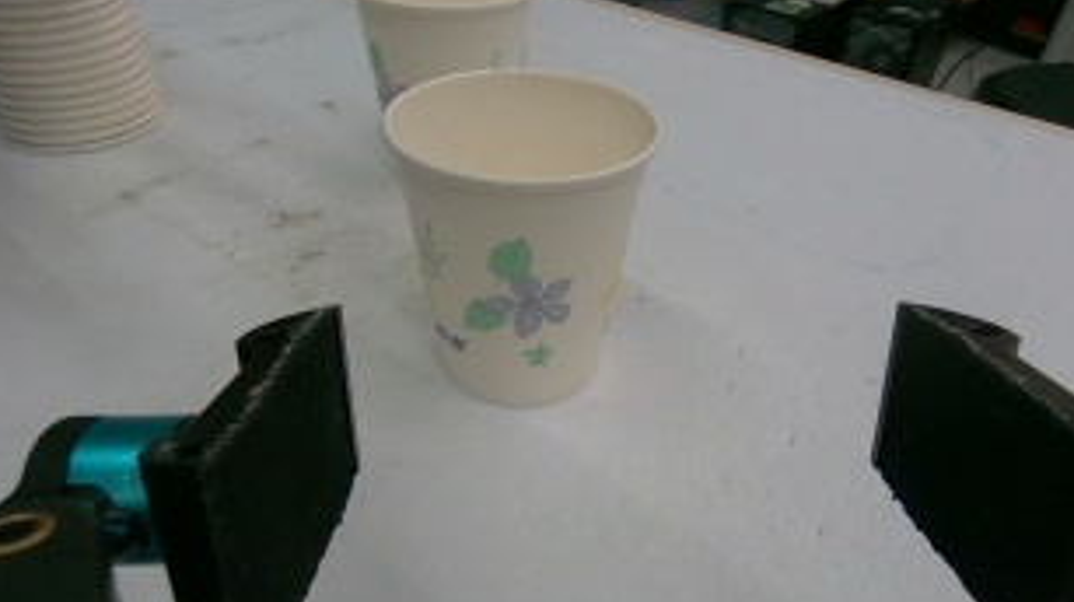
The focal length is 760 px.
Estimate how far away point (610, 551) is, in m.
0.198
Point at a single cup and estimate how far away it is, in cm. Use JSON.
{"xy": [442, 29], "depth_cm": 27.4}
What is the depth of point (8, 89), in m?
0.329
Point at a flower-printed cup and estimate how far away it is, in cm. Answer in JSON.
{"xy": [523, 229], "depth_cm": 19.0}
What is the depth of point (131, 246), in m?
0.292
